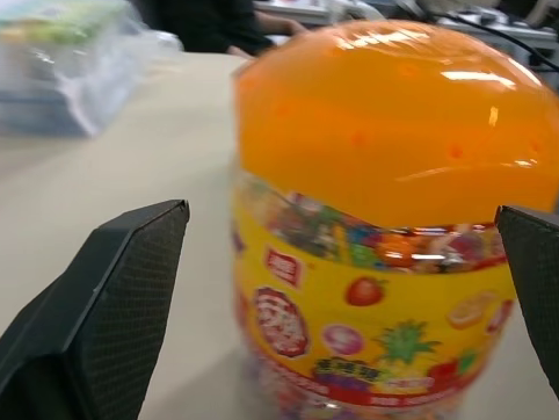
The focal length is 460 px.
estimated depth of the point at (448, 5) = 0.44 m
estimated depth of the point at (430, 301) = 0.14 m
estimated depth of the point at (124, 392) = 0.07 m
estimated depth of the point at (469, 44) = 0.15 m
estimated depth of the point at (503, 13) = 0.44 m
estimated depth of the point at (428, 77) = 0.13 m
